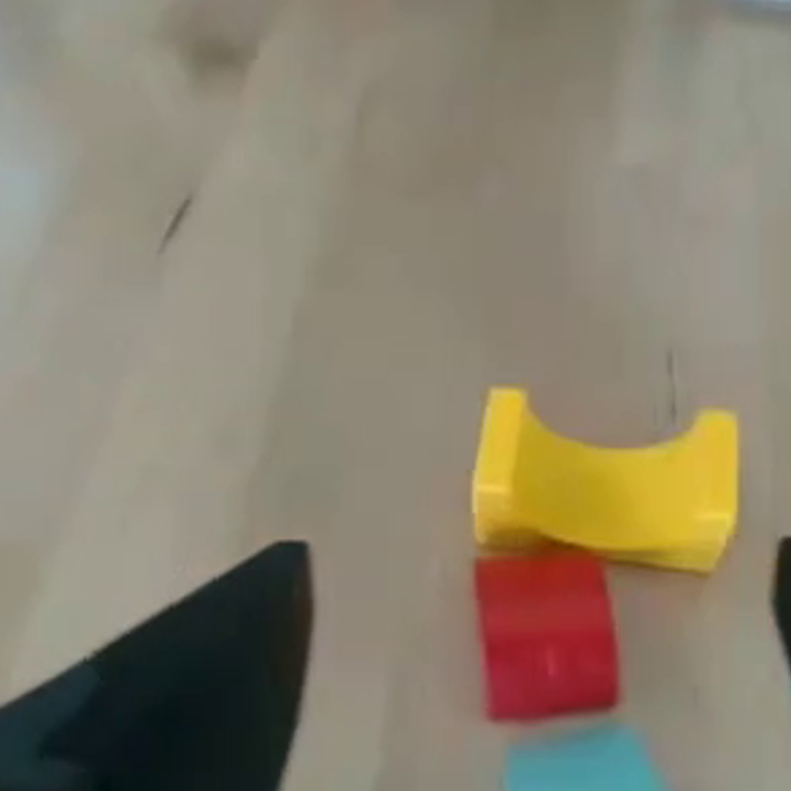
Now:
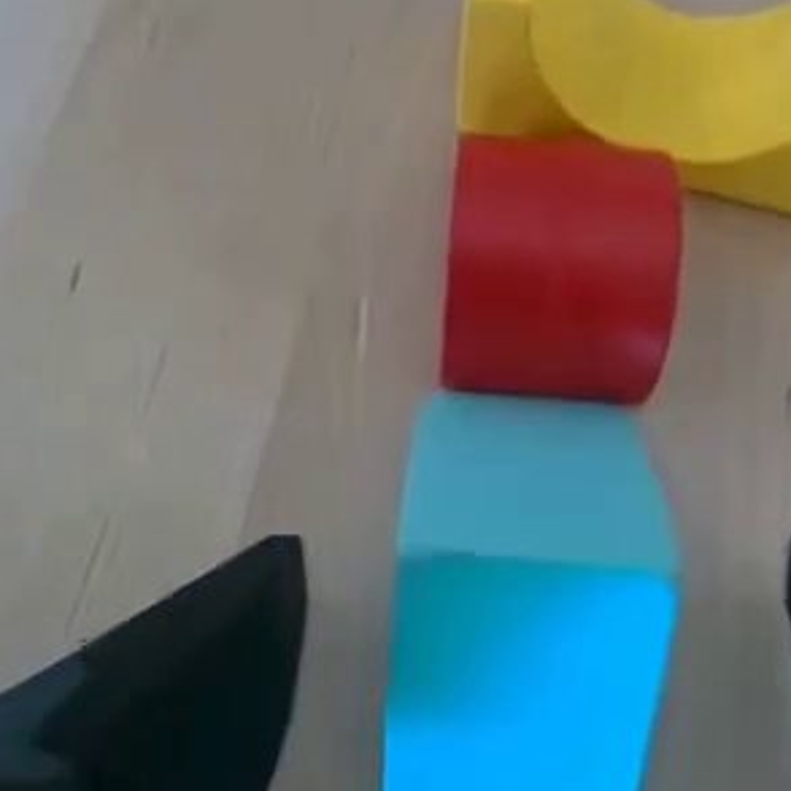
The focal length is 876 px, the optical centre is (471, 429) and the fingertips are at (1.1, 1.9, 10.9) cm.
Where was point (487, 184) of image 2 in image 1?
[501, 596]
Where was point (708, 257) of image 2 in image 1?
[645, 607]
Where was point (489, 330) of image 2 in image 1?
[516, 683]
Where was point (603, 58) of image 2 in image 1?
[562, 493]
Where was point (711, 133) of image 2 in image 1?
[636, 529]
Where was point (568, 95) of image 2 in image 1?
[543, 525]
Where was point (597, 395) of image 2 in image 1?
[588, 708]
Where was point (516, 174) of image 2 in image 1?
[517, 587]
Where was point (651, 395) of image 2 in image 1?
[621, 701]
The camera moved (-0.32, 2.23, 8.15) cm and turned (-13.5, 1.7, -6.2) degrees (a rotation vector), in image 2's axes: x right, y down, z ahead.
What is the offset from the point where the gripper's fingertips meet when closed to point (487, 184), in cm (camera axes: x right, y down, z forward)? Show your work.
Match in image 1: (501, 596)
Lens distortion: small
Corrected for the turn = (501, 596) rotated by (13.5, -1.7, 6.2) degrees = (468, 389)
Disparity in y = 389 - 184 = 205 px
Pixels from centre = 389 - 429 = -40 px
Depth = (focal length * move down - pixels from centre * move ahead) / disparity = (876 * 2.23 - (-40) * 8.15) / 205 = (1953.48 - (-326)) / 205 = 2279.48 / 205 = 11.1 cm
Right of the camera = (x - centre x) * depth / focal length = (487 - 471) * 11.1 / 876 = 0.2 cm
Down from the camera = (y - centre y) * depth / focal length = (184 - 429) * 11.1 / 876 = -3.1 cm
From the fingertips = (right, down, depth) - fingertips = (0.2, -3.1, 11.1) - (1.1, 1.9, 10.9) = (-0.9, -5.0, 0.2) cm
Between the fingers? no
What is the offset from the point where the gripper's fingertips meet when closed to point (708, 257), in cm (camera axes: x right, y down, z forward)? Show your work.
Match in image 1: (645, 607)
Lens distortion: small
Corrected for the turn = (645, 607) rotated by (13.5, -1.7, 6.2) degrees = (606, 414)
Disparity in y = 414 - 257 = 157 px
Pixels from centre = 414 - 429 = -15 px
Depth = (focal length * move down - pixels from centre * move ahead) / disparity = (876 * 2.23 - (-15) * 8.15) / 157 = (1953.48 - (-122.25)) / 157 = 2075.73 / 157 = 13.2 cm
Right of the camera = (x - centre x) * depth / focal length = (708 - 471) * 13.2 / 876 = 3.6 cm
Down from the camera = (y - centre y) * depth / focal length = (257 - 429) * 13.2 / 876 = -2.6 cm
From the fingertips = (right, down, depth) - fingertips = (3.6, -2.6, 13.2) - (1.1, 1.9, 10.9) = (2.5, -4.5, 2.3) cm
Between the fingers? no
